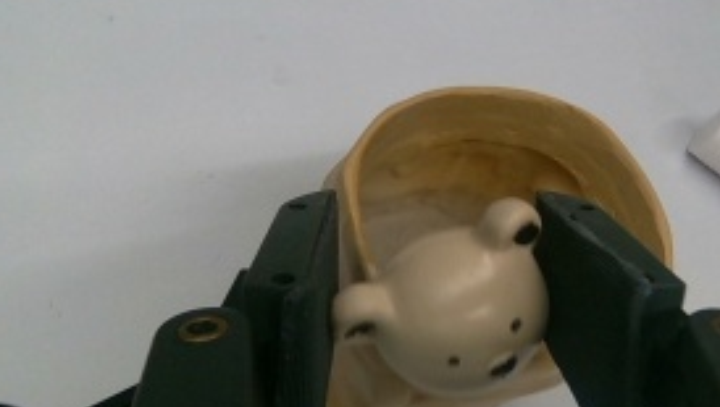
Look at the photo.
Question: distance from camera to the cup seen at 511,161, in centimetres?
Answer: 14.5

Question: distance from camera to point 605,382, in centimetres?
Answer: 8.1

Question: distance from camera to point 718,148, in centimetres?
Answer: 23.1

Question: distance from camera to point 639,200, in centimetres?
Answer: 11.6

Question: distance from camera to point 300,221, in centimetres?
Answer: 9.4

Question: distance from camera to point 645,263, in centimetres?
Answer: 7.9

